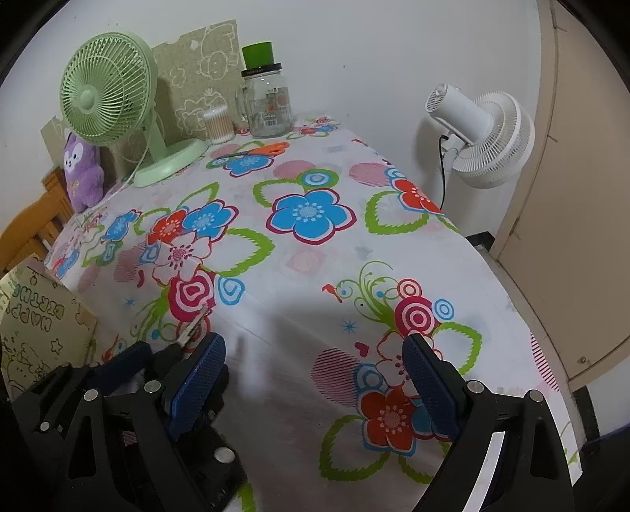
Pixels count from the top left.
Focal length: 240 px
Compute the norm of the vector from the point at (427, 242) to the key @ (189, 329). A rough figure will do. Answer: about 8 inches
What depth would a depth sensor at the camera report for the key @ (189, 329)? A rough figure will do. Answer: about 6 inches
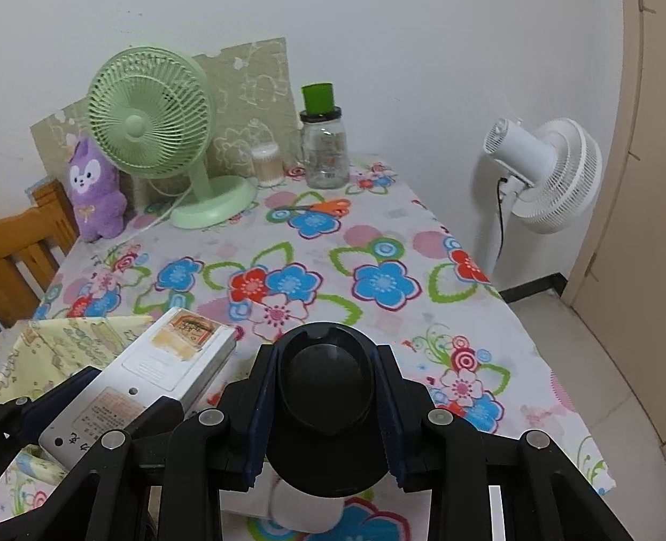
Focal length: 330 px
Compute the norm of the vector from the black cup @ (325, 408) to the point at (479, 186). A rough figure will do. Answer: about 34 inches
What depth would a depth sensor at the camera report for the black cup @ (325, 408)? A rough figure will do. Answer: about 4 inches
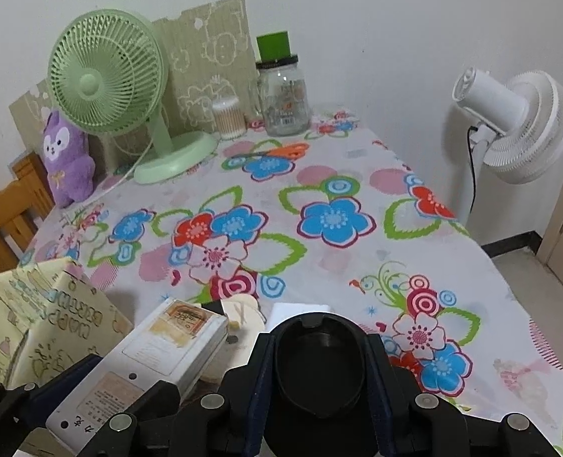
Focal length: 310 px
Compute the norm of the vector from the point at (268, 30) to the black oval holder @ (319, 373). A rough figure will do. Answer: about 25 inches
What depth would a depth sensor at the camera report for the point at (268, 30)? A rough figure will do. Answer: about 21 inches
